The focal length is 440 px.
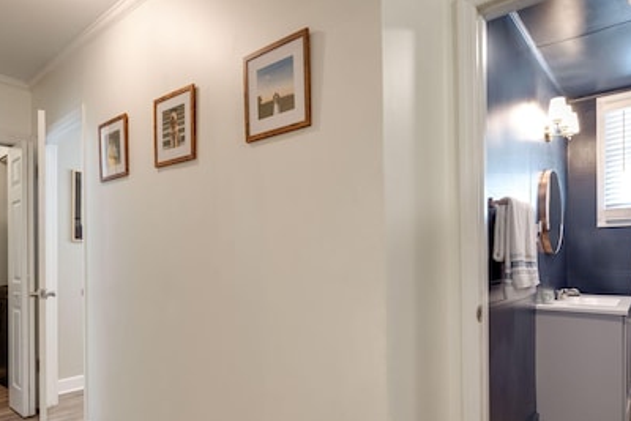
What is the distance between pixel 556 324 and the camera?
2801 millimetres

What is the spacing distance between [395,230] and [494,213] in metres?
0.94

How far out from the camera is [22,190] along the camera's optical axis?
3.17m

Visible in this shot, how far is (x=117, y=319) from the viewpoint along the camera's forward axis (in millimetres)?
2432

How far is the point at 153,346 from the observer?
85.5 inches

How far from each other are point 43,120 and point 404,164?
2.25 metres

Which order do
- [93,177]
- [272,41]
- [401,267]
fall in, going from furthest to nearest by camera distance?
[93,177] > [272,41] > [401,267]

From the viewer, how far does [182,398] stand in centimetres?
200

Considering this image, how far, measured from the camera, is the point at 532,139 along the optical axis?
2980mm

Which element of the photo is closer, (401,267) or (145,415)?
(401,267)

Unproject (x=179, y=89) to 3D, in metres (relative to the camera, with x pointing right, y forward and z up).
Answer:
(-0.65, 2.12, 0.56)

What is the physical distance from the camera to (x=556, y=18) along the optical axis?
8.73 ft

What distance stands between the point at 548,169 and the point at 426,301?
7.56 feet

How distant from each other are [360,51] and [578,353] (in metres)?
2.39

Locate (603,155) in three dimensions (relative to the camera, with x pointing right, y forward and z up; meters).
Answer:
(2.35, 3.78, 0.43)

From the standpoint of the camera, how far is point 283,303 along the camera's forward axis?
5.26ft

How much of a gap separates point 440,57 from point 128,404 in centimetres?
231

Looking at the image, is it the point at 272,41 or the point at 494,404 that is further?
the point at 494,404

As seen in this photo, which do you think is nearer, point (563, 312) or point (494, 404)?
point (494, 404)

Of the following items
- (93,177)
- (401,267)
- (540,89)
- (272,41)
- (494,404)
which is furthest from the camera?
(540,89)

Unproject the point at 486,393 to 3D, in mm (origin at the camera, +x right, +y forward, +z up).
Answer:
(642, 1620, -692)

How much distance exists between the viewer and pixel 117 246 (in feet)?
8.09

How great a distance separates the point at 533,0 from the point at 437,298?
43.0 inches
